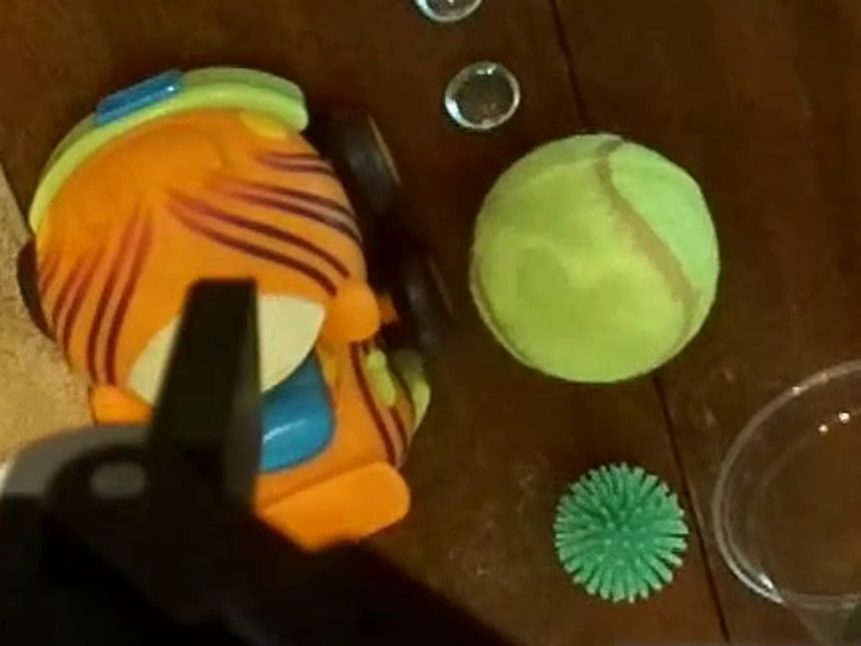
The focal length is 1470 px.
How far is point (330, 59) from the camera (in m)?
0.380
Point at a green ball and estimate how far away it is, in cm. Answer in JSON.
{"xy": [595, 259], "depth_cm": 34.9}
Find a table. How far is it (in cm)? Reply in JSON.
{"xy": [799, 65], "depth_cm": 40.1}
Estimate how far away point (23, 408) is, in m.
0.399
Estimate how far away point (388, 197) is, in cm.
37.0
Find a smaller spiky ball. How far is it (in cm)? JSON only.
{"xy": [623, 532], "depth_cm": 42.0}
